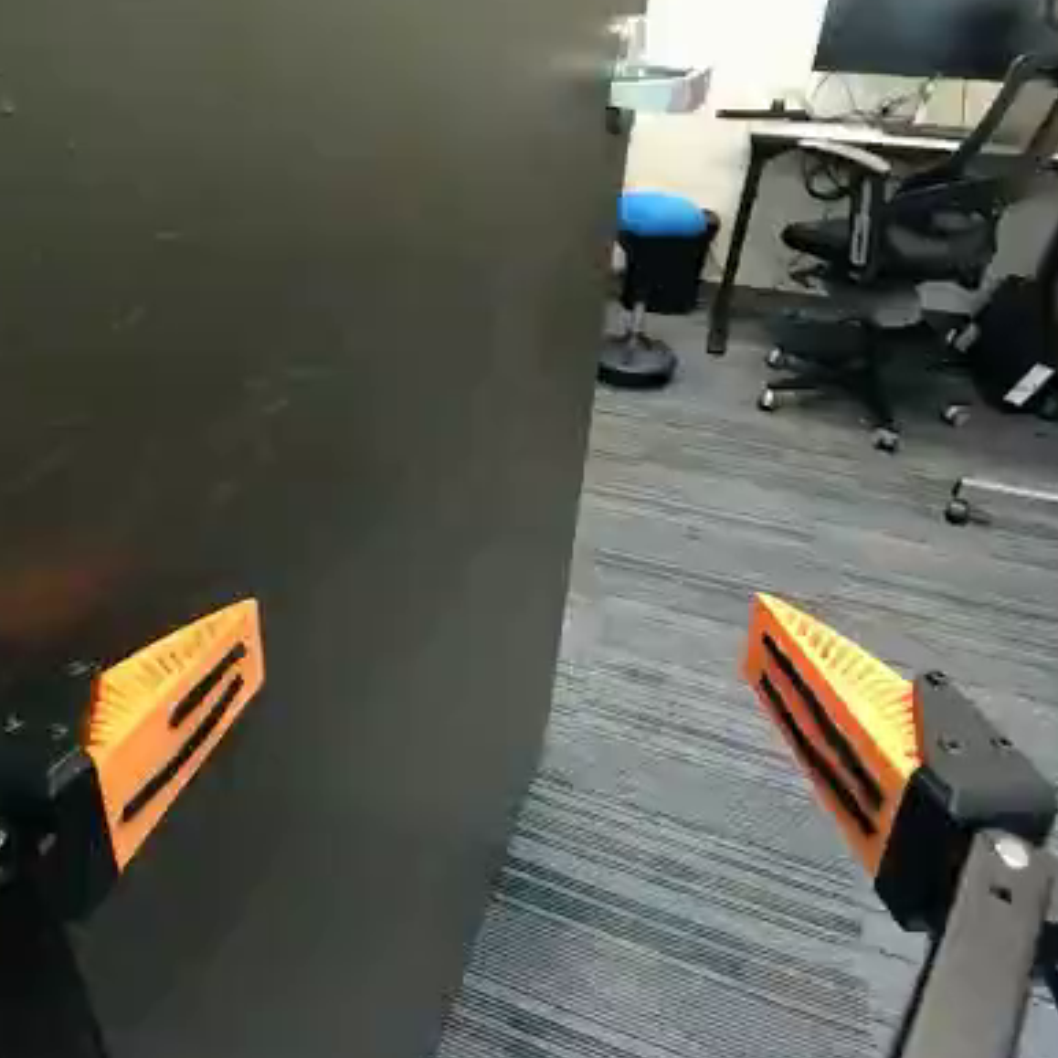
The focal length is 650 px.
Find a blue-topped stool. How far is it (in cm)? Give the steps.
Pixel: (667, 231)
Endpoints: (645, 386), (671, 196)
Size in pixels = √((671 − 645)² + (386 − 196)²) = 192 px
Physical size ≈ 62.3 cm
Distance from the camera = focal length × physical size ÷ size in pixels = 650 × 62.3 ÷ 192 = 210.9 cm
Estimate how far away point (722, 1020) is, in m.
0.815
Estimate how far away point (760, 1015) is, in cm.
82.1
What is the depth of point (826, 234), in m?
2.020
